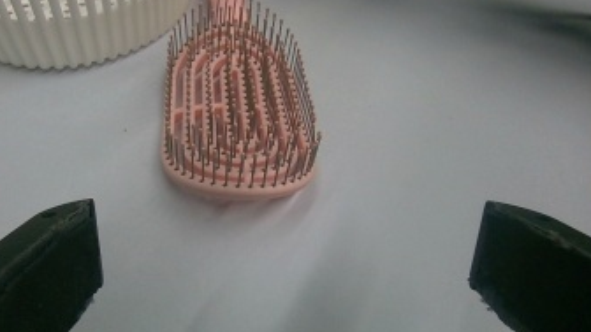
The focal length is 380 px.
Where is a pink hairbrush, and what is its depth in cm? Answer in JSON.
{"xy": [241, 139], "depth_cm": 17.7}
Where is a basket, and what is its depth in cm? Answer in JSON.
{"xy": [44, 23], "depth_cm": 18.1}
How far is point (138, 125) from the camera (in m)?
0.19
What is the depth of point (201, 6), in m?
0.27
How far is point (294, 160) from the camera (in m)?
0.18
